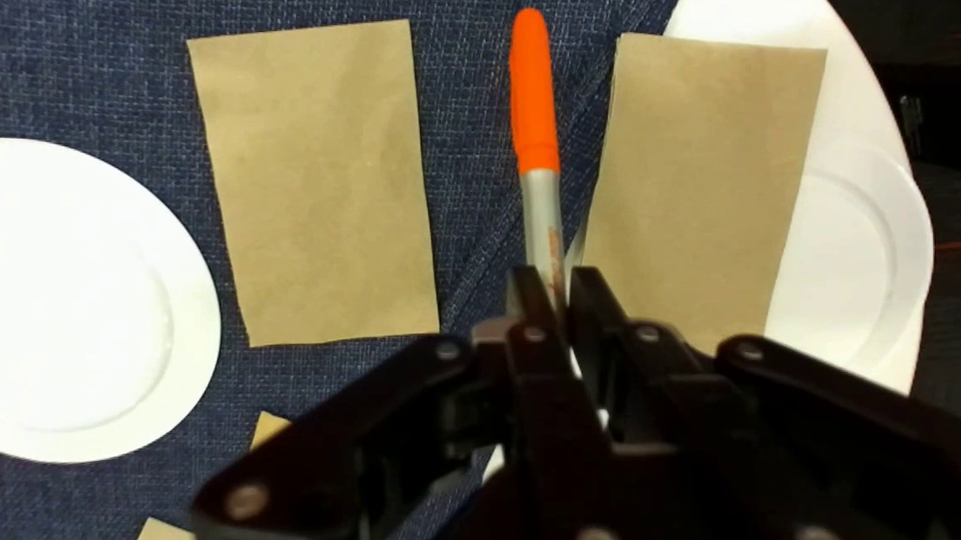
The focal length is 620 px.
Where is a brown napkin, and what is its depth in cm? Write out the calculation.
Location: (714, 102)
Edge pixels: (600, 173), (793, 206)
Size in the image = √((793 − 600)² + (206 − 173)²) = 196 px
Physical size ≈ 10.4 cm
Distance = focal length × physical size / size in the image = 620 × 10.4 / 196 = 32.9 cm
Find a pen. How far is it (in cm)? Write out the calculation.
Location: (538, 154)
Edge pixels: (518, 165), (559, 162)
Size in the image = √((559 − 518)² + (165 − 162)²) = 41 px
Physical size ≈ 1.2 cm
Distance = focal length × physical size / size in the image = 620 × 1.2 / 41 = 18.1 cm
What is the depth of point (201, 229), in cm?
32.3
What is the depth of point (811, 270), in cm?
33.6
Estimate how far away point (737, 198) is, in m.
0.316
